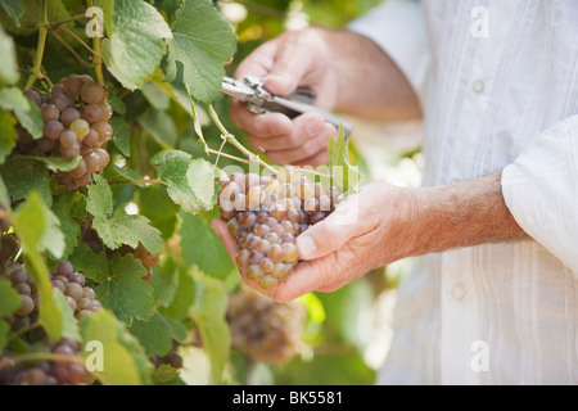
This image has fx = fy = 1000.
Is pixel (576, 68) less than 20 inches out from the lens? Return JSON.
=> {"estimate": false}
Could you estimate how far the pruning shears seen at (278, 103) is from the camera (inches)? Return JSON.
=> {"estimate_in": 46.3}
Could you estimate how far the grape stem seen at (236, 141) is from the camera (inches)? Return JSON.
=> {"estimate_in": 39.2}
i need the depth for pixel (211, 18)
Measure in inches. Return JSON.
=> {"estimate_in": 39.5}
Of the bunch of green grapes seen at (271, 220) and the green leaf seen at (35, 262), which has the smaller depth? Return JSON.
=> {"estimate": "green leaf"}
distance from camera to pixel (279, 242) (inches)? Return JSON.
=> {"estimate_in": 37.5}
